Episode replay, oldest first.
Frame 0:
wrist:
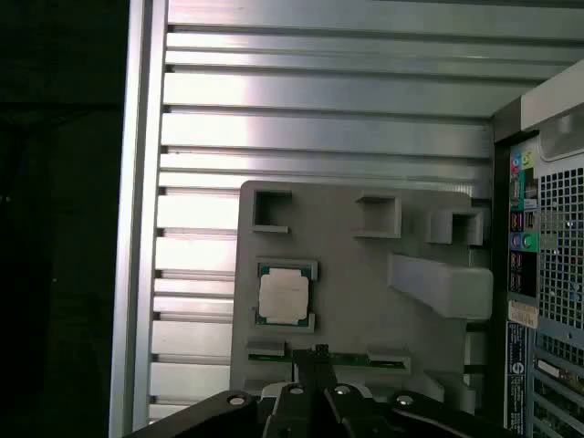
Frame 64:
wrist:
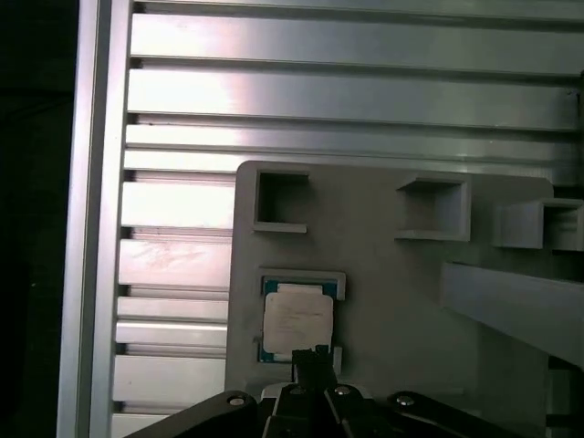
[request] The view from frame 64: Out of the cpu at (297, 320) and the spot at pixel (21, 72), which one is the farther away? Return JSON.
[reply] {"estimate": "spot at pixel (21, 72)"}
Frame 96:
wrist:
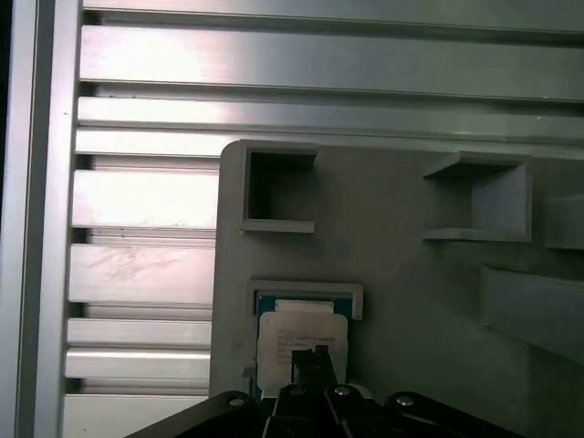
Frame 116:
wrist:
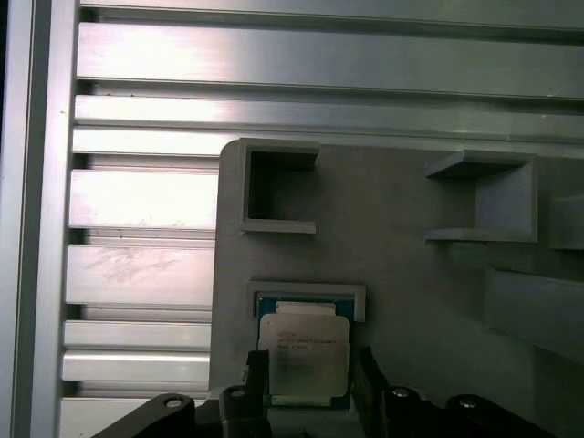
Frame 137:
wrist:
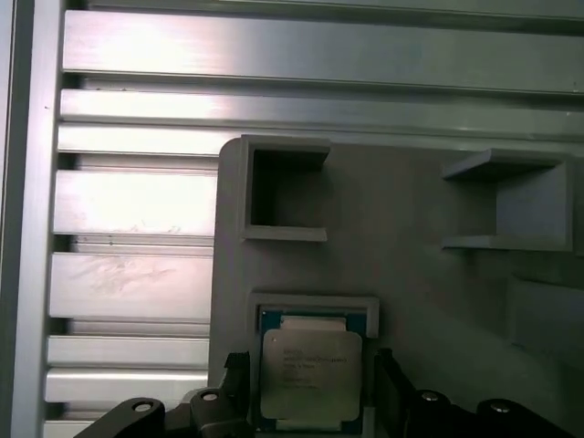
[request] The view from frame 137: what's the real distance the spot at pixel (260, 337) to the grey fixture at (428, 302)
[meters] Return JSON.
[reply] {"estimate_m": 0.08}
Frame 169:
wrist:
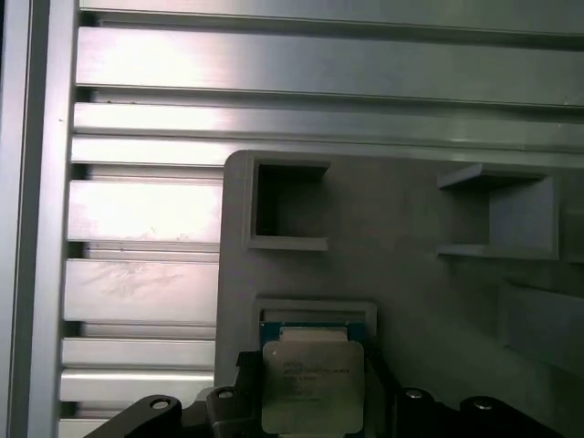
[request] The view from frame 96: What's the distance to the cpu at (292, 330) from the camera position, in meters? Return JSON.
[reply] {"estimate_m": 0.17}
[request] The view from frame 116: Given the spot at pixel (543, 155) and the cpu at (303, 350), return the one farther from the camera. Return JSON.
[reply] {"estimate": "spot at pixel (543, 155)"}
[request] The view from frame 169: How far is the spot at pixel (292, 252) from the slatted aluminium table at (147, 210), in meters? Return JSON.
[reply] {"estimate_m": 0.08}
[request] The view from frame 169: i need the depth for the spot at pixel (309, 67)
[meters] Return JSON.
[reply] {"estimate_m": 0.19}
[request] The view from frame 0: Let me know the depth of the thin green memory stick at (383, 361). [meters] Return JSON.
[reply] {"estimate_m": 0.32}
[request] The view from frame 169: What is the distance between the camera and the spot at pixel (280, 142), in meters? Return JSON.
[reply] {"estimate_m": 0.19}
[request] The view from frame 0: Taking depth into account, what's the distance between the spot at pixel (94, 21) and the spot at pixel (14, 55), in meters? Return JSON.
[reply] {"estimate_m": 0.29}
